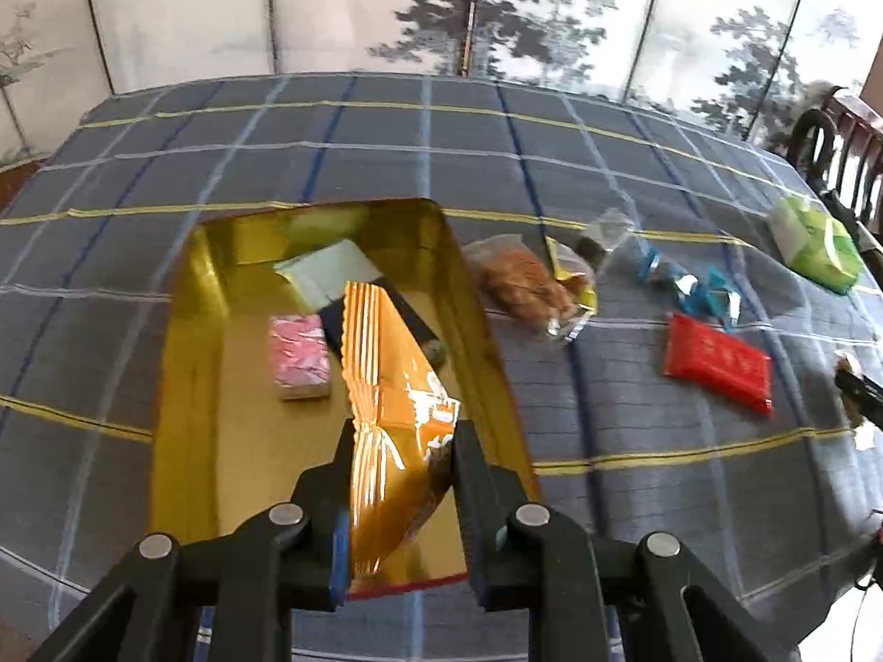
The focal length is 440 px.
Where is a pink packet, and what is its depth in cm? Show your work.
Position in the image: (299, 355)
Opposite edges: (270, 360), (328, 355)
Apparent size = √((328 − 270)² + (360 − 355)²) = 58 px
True size ≈ 3.5 cm
Depth = focal length × true size ÷ apparent size = 440 × 3.5 ÷ 58 = 26.6 cm
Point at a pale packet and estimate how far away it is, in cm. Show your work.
Position in the image: (327, 270)
Opposite edges: (292, 290), (362, 251)
Apparent size = √((362 − 292)² + (290 − 251)²) = 80 px
True size ≈ 5.7 cm
Depth = focal length × true size ÷ apparent size = 440 × 5.7 ÷ 80 = 31.4 cm
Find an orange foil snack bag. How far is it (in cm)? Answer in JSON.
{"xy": [391, 401], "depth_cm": 11.0}
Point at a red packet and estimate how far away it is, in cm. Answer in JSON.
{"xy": [716, 362], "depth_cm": 27.4}
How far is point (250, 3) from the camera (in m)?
0.850
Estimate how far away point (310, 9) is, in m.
0.879
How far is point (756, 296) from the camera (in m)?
0.338
